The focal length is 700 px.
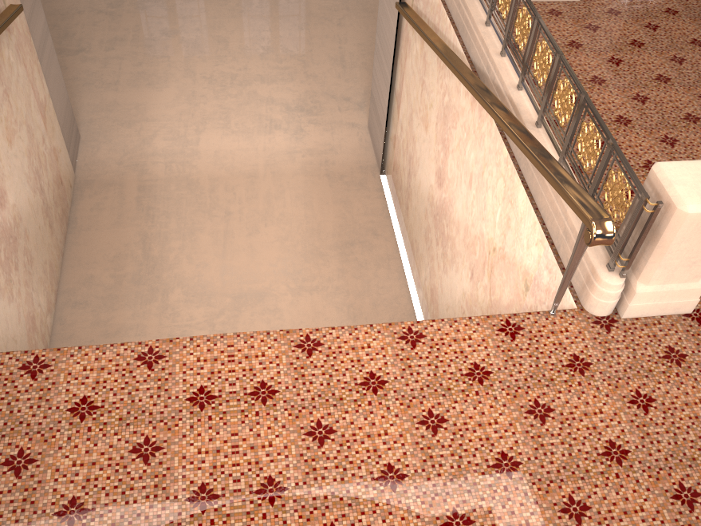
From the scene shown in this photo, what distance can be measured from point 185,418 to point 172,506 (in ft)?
1.50

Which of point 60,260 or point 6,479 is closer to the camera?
point 6,479

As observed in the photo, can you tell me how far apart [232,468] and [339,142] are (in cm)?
722

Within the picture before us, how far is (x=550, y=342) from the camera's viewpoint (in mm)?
3858

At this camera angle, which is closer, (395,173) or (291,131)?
(395,173)

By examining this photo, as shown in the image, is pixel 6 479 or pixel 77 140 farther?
pixel 77 140

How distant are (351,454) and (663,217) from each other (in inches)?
78.7

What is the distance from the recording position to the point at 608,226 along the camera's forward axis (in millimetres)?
3382

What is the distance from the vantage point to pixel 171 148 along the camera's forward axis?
31.6ft

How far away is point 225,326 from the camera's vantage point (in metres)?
7.59

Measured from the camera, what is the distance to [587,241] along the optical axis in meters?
3.42

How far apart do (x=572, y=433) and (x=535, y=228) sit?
1581 mm

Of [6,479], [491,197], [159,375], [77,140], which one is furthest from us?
[77,140]

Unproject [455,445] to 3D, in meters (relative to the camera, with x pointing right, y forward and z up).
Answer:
(0.52, 3.37, -0.89)

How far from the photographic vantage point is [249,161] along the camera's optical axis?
954 centimetres

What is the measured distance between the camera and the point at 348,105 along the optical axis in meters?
10.6

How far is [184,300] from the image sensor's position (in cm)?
781

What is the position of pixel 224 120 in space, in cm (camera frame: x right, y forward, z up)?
(-177, 1014, 199)

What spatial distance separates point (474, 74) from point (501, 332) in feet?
7.47

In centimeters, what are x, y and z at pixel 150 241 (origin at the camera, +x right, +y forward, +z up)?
(-236, 841, 25)

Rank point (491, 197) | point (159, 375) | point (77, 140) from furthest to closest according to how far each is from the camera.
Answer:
point (77, 140)
point (491, 197)
point (159, 375)

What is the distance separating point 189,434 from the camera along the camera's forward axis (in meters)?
3.34

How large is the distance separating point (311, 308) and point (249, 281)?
0.81 meters
